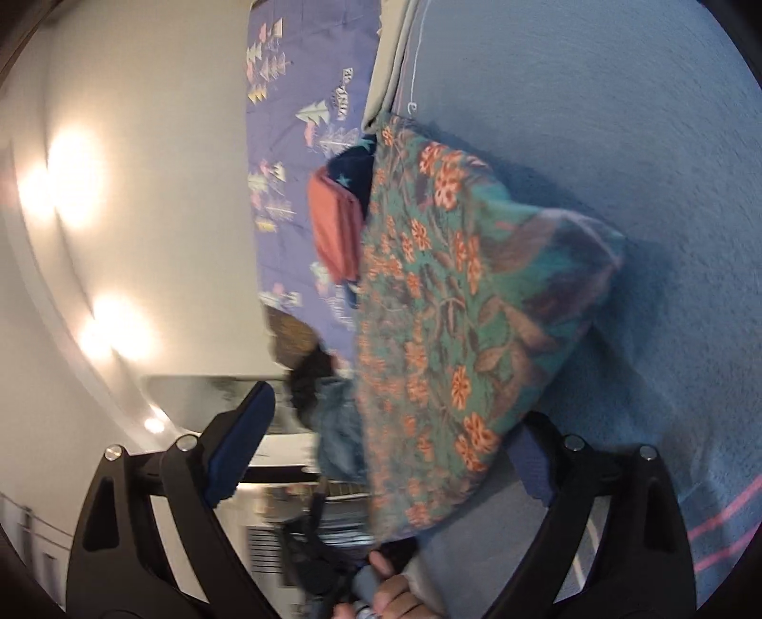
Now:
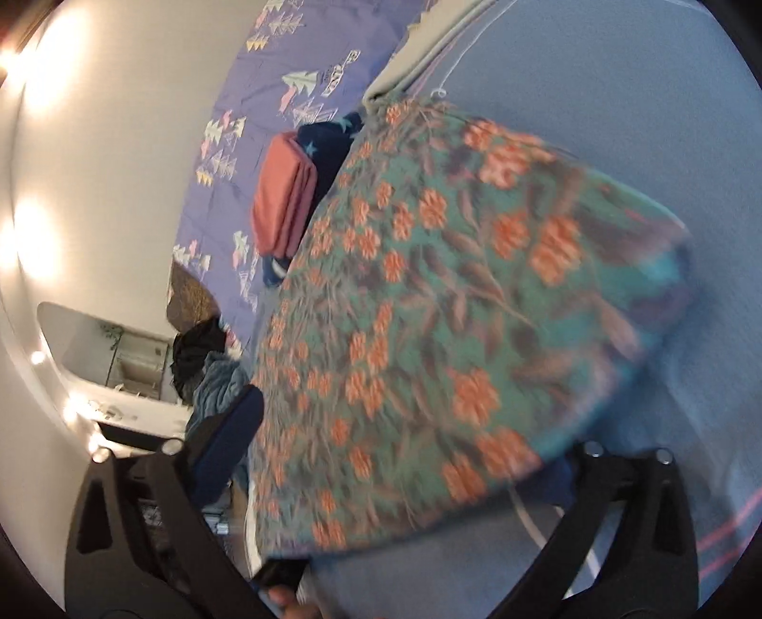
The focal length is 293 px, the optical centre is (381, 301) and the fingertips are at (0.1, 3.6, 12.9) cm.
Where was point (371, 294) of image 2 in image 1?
[409, 309]
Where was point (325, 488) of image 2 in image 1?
[410, 476]
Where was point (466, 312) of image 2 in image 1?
[453, 318]
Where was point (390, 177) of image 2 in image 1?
[390, 210]
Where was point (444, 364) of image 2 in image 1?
[447, 363]
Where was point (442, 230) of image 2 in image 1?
[430, 250]
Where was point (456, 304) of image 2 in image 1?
[448, 312]
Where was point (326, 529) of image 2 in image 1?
[416, 510]
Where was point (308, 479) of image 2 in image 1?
[400, 471]
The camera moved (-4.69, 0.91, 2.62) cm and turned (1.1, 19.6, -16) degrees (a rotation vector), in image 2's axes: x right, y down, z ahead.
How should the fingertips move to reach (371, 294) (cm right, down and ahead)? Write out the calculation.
In image 1: (409, 309)
Lens distortion: small
Without the rotation = (409, 309) rotated by (-1.1, -19.6, 16) degrees = (304, 308)
Shift in x = 304 - 371 = -67 px
Pixels from centre = 304 - 381 = -77 px
Depth = (focal length * move right - pixels from centre * move ahead) / shift = (293 * (-4.69) - (-77) * 2.62) / (-67) = (-1374.17 - (-201.74)) / (-67) = -1172.43 / (-67) = 17.5 cm
Right of the camera = (x - centre x) * depth / focal length = (371 - 381) * 17.5 / 293 = -0.6 cm
Down from the camera = (y - centre y) * depth / focal length = (294 - 301) * 17.5 / 293 = -0.4 cm
Offset = (right, down, depth) - fingertips = (-0.6, -0.4, 17.5) - (0.1, 3.6, 12.9) = (-0.7, -4.0, 4.6) cm
Between the fingers? no
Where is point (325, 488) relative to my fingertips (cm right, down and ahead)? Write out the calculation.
In image 1: (410, 476)
Lens distortion: too large to triangulate
Estimated depth ≈ 16.1 cm
Right of the camera ≈ -3.7 cm
Down from the camera ≈ 12.3 cm
Offset = (right, down, depth) - fingertips = (-3.7, 12.3, 16.1) - (0.1, 3.6, 12.9) = (-3.8, 8.7, 3.2) cm
Between the fingers? no
